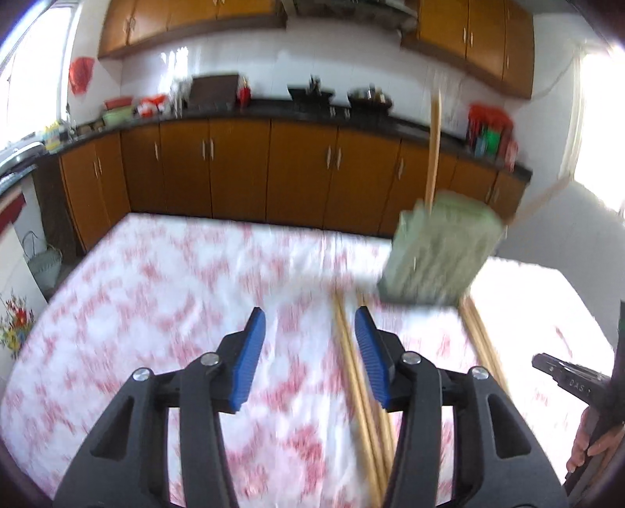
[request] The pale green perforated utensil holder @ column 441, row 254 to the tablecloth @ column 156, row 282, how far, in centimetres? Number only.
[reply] 35.1
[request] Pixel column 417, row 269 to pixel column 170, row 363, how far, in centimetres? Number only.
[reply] 28.3
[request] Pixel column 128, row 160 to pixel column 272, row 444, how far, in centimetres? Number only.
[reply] 185.4
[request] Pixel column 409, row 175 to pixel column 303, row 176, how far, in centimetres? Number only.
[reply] 63.7
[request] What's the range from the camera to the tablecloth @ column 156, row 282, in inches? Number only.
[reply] 10.5
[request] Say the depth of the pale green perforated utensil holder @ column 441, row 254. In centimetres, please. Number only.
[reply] 23.8
